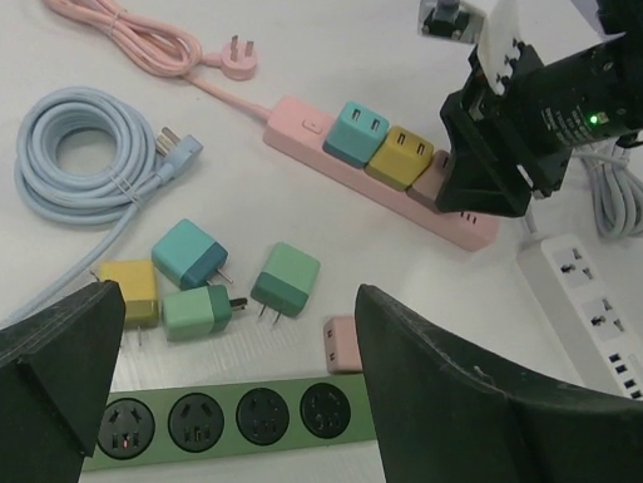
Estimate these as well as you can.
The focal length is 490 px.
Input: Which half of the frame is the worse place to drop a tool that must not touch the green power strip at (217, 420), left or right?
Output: left
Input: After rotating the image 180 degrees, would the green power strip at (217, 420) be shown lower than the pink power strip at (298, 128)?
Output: no
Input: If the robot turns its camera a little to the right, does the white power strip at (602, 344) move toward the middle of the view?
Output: yes
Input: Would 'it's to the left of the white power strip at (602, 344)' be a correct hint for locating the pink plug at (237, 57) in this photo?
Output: yes
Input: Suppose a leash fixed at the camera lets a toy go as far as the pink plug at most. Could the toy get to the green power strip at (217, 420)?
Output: yes
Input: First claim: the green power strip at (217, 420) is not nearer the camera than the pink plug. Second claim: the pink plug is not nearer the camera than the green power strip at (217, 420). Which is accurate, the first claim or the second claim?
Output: the second claim
